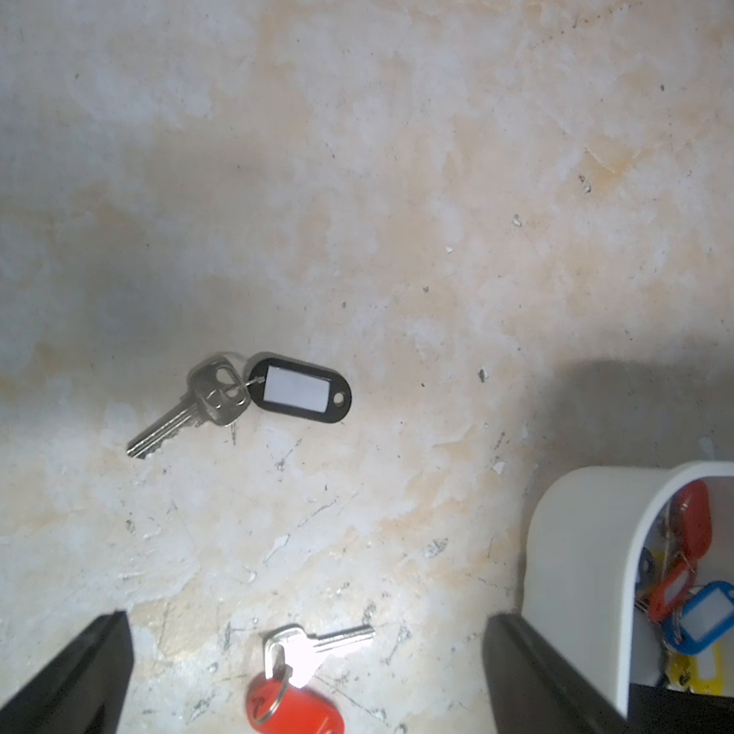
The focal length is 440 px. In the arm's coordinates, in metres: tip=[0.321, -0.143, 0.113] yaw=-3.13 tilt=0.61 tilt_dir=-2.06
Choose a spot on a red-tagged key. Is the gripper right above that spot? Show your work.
Red-tagged key: pixel (304, 724)
Where the gripper would land: (251, 524)
Error right in the picture ≈ 0.023 m
Error up in the picture ≈ -0.082 m
Picture right, in the arm's axes = (cos(yaw), sin(yaw)) = (cos(-3.13), sin(-3.13)) = (-1.000, -0.012)
Picture up, in the arm's axes = (-sin(yaw), cos(yaw)) = (0.012, -1.000)
Move = error right × picture right + error up × picture up = 0.023 × (-1.000, -0.012) + (-0.082) × (0.012, -1.000) = (-0.024, 0.082) m
Goal = tip + move = (0.321, -0.143) + (-0.024, 0.082) = (0.297, -0.061) m
Length of the move = √((-0.024)² + 0.082²) = 0.085 m
Lined up (within 0.02 m)? 0.085 ≥ 0.02, so no
